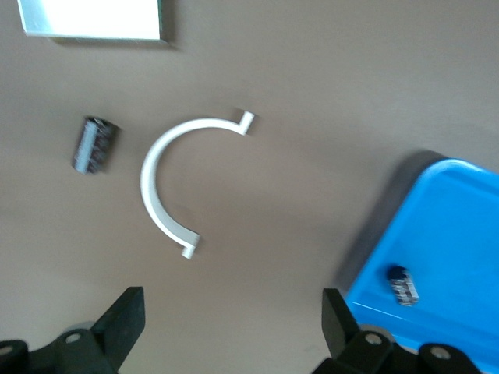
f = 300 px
Query: Along the hand's up/down axis, how far is the capacitor at column 97, row 134 from the gripper's pointing line?
Result: 10.9cm up
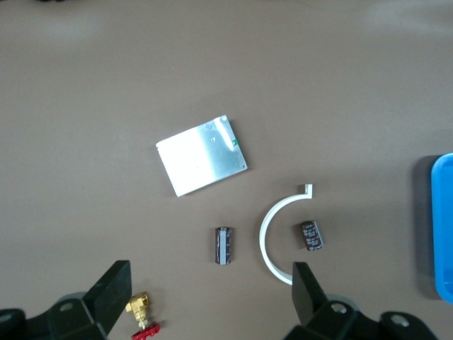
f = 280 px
Query: Along the hand's up/down axis, how far is the metal plate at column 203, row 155 from the gripper's pointing line?
Result: 6.5cm up
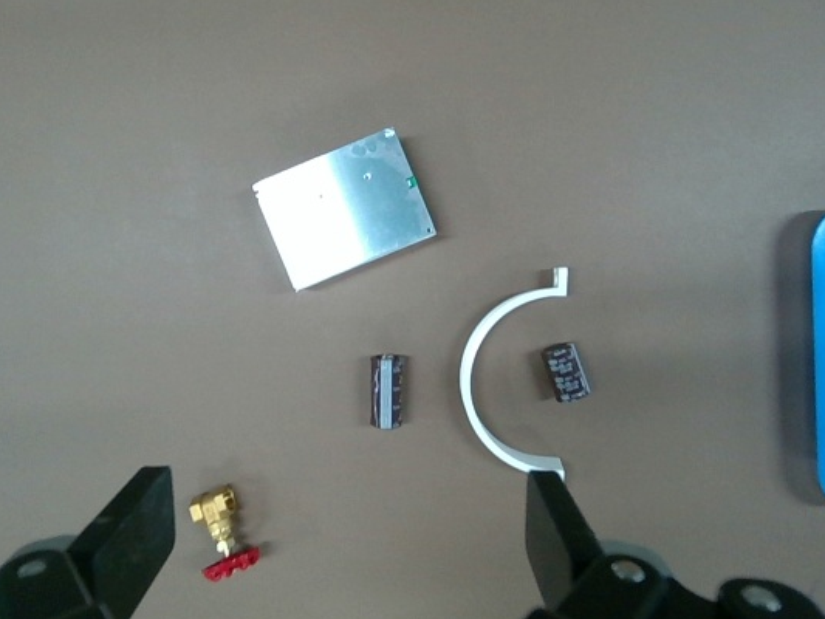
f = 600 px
Query: Along the hand's up/down axis, how far is the metal plate at column 345, row 208 from the gripper's pointing line?
Result: 8.9cm up
